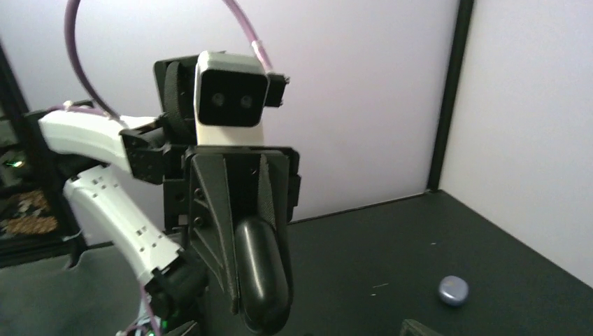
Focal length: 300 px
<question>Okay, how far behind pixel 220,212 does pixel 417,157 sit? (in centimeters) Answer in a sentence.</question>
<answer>Depth difference is 75.0 cm.</answer>
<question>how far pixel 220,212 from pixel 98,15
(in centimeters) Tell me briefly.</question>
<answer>Around 59.1 cm, point to point.</answer>
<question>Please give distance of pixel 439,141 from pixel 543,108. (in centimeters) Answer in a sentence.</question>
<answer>It's about 29.2 cm.</answer>
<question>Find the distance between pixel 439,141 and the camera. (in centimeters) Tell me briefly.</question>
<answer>Estimated at 90.1 cm.</answer>
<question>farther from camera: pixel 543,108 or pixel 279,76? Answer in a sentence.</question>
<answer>Pixel 543,108, it's more distant.</answer>
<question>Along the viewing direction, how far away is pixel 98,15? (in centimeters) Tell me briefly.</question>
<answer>Looks like 55.9 cm.</answer>
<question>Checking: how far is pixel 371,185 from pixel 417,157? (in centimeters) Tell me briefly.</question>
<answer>Straight line: 16.8 cm.</answer>
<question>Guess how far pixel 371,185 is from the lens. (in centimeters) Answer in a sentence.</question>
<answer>It's about 90.9 cm away.</answer>
